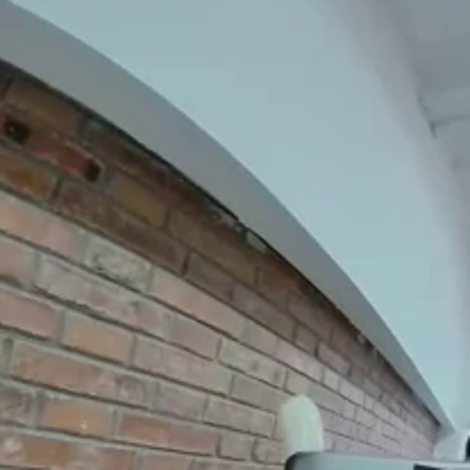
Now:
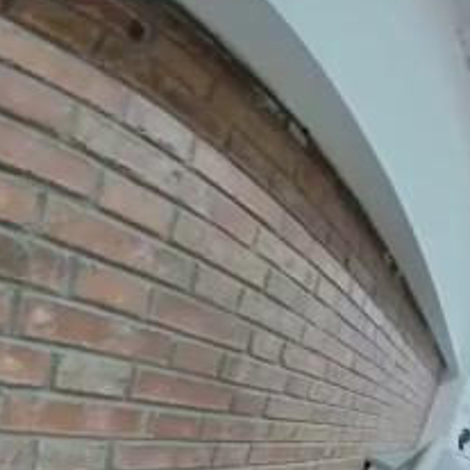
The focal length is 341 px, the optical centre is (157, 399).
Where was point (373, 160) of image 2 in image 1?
[329, 261]
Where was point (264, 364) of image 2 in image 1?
[235, 463]
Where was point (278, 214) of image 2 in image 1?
[239, 323]
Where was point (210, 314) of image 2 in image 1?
[174, 426]
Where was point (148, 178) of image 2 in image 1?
[107, 313]
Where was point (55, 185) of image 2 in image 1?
[20, 330]
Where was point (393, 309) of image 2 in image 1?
[373, 384]
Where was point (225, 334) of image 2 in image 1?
[192, 442]
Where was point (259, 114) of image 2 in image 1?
[216, 232]
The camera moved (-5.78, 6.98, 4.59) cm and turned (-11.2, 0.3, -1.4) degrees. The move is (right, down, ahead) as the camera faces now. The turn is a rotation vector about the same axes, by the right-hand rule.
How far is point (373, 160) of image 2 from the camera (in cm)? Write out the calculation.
Match in image 1: (329, 261)
Lens distortion: too large to triangulate
Estimated depth ≈ 49.3 cm
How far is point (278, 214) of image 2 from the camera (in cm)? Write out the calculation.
Match in image 1: (239, 323)
Lens distortion: too large to triangulate
Estimated depth ≈ 56.3 cm
